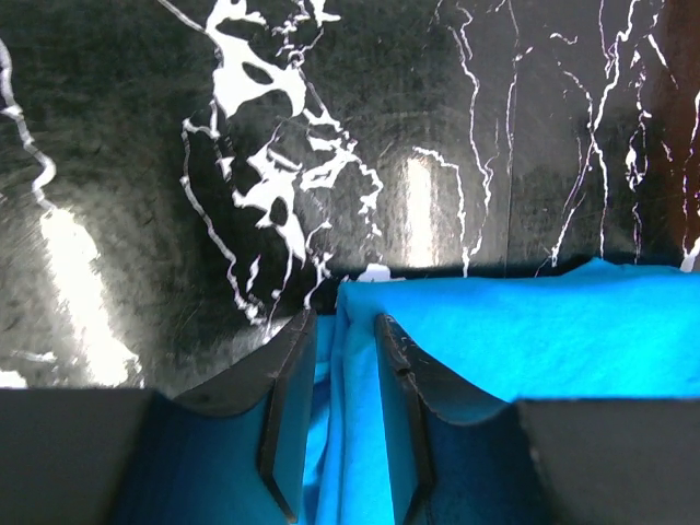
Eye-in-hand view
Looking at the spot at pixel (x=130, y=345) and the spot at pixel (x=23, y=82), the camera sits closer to the spot at pixel (x=23, y=82).
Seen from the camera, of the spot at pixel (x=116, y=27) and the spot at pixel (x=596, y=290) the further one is the spot at pixel (x=596, y=290).
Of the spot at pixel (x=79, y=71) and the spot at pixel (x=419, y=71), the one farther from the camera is the spot at pixel (x=419, y=71).
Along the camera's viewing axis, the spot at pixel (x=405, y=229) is 16.3 cm out.
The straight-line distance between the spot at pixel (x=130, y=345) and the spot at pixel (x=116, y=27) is 9.4 cm.
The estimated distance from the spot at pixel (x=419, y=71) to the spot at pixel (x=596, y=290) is 11.9 cm.
